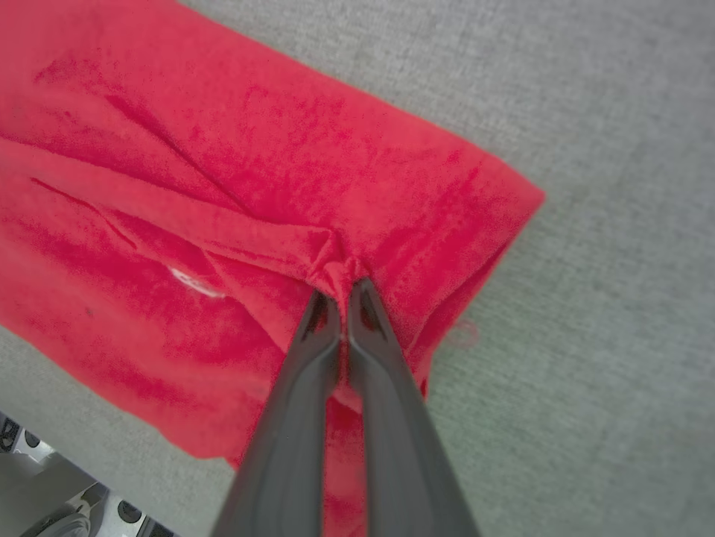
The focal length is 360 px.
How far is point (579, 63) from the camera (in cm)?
10.3
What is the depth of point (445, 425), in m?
0.113
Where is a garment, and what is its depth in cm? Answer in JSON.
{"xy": [136, 180], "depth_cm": 12.1}
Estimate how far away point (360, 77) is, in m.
0.113
